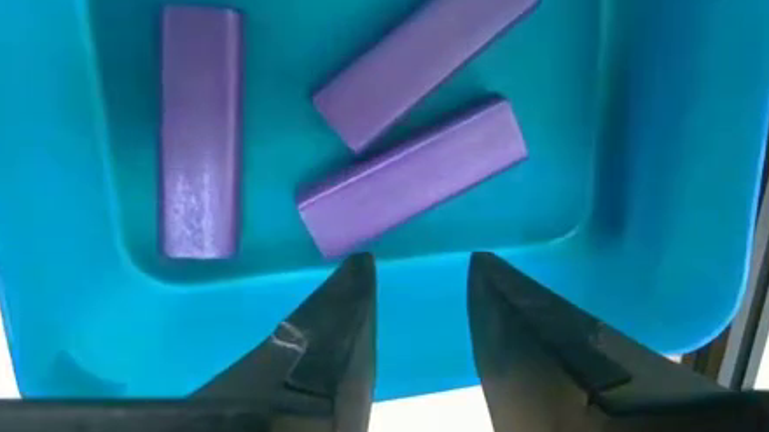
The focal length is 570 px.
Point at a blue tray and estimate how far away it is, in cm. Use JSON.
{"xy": [633, 69], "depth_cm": 19.6}
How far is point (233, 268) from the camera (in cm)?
19.5
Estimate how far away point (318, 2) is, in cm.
17.9
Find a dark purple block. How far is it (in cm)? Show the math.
Pixel: (201, 30)
Edges: (196, 258), (203, 8)
Size in pixels = sqrt((203 - 196)^2 + (258 - 8)^2) = 250 px
Real size: about 7.5 cm
Depth = focal length * real size / size in pixels = 570 * 7.5 / 250 = 17.1 cm
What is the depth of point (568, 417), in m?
0.07
